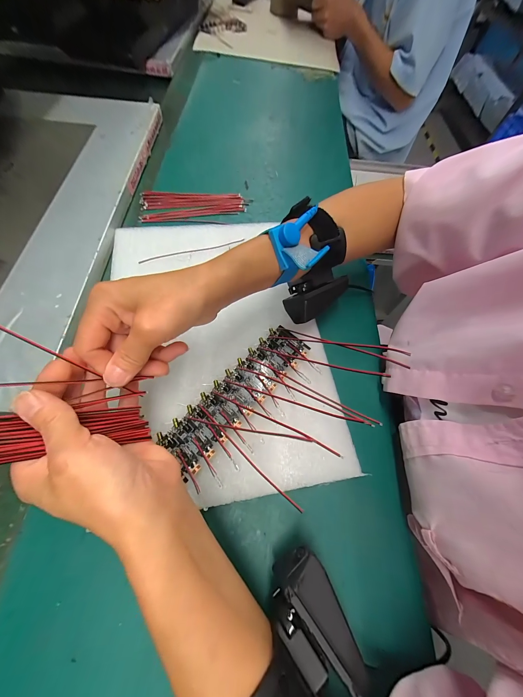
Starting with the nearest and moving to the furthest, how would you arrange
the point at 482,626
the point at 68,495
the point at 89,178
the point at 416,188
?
the point at 68,495, the point at 482,626, the point at 416,188, the point at 89,178

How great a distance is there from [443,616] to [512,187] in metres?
0.308

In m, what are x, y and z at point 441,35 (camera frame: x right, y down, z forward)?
(0.466, -0.811, 0.661)

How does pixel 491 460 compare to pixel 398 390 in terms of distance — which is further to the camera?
pixel 398 390

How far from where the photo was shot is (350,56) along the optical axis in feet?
2.819

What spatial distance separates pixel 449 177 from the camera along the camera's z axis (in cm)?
19.9

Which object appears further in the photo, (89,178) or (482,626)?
(89,178)

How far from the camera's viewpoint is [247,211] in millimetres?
370

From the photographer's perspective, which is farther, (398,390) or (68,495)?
(398,390)

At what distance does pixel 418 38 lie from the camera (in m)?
0.643

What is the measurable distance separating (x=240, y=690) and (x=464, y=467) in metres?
0.171

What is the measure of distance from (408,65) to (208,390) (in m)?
1.010

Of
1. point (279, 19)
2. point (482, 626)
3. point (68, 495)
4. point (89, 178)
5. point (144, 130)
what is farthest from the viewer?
point (279, 19)

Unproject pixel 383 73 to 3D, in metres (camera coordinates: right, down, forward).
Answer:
(0.377, -0.850, 0.787)

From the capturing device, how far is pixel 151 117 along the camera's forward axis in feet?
1.365

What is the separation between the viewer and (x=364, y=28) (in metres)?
0.738

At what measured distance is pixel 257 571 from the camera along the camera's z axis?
189 millimetres

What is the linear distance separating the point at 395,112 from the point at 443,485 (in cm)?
109.2

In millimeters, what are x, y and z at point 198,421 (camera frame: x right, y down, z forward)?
(-55, 63, 222)

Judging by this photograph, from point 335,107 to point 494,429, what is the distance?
961 millimetres

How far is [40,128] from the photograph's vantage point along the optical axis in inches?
15.05

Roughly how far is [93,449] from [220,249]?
25.9 cm

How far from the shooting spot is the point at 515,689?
127mm
